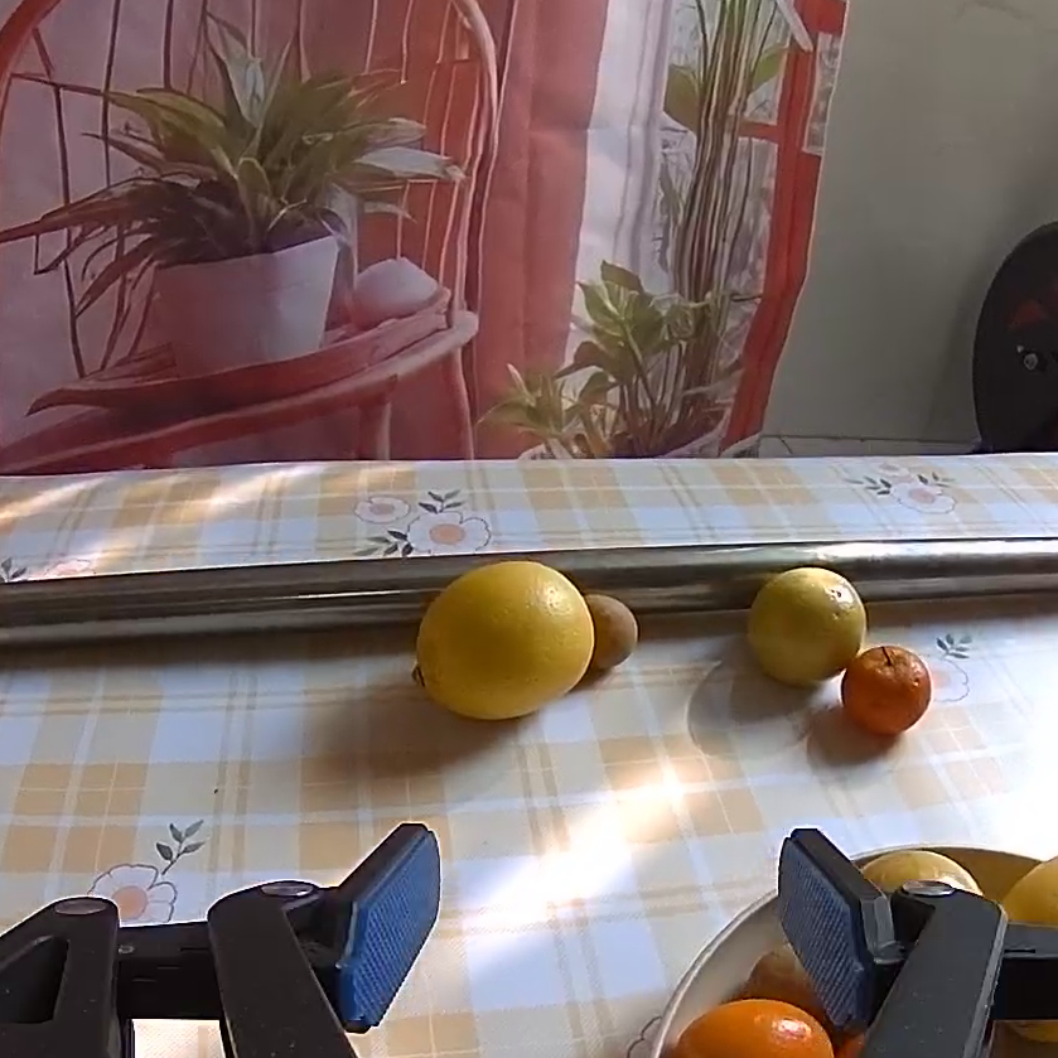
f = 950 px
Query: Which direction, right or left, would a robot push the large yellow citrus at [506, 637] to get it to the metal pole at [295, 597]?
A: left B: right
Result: A
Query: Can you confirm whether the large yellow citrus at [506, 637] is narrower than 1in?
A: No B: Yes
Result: A
